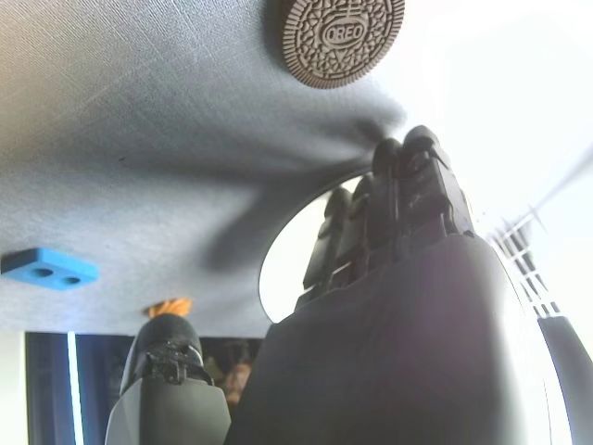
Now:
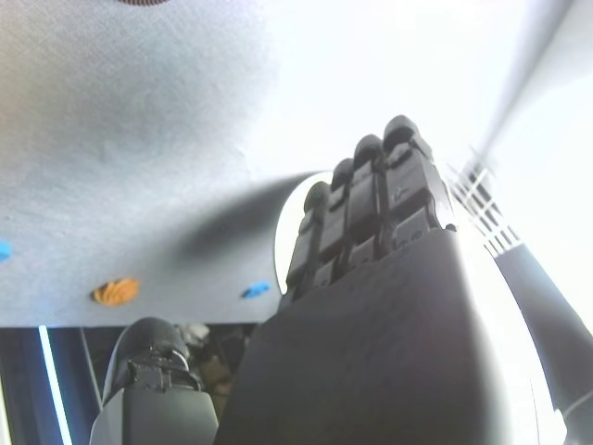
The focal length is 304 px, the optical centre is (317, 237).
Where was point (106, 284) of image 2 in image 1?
[162, 302]
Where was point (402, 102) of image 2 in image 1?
[488, 168]
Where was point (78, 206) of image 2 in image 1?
[172, 239]
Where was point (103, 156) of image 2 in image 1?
[215, 200]
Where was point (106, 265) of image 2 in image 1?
[170, 287]
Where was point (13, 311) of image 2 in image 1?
[72, 320]
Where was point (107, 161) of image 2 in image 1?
[216, 205]
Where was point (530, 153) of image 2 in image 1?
[589, 224]
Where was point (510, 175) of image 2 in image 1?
[563, 241]
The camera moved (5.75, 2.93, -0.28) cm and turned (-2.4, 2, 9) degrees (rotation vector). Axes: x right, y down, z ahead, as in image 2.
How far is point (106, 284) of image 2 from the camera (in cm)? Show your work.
In image 1: (162, 302)
Lens distortion: small
With the camera's turn undone = (162, 302) rotated by (2.4, -2, -9) degrees = (161, 314)
Parallax in x = 161 - 106 = 55 px
Pixels from centre = 161 - 317 = -156 px
Depth = (focal length * move right - pixels from centre * move ahead) / parallax = (304 * 5.75 - (-156) * (-0.28)) / 55 = (1748 - 43.68) / 55 = 1704.32 / 55 = 31.0 cm
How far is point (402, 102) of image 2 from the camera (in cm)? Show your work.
In image 1: (488, 168)
Lens distortion: small
With the camera's turn undone = (488, 168) rotated by (2.4, -2, -9) degrees = (463, 131)
Parallax in x = 463 - 402 = 61 px
Pixels from centre = 463 - 317 = 146 px
Depth = (focal length * move right - pixels from centre * move ahead) / parallax = (304 * 5.75 - 146 * (-0.28)) / 61 = (1748 - (-40.88)) / 61 = 1788.88 / 61 = 29.3 cm
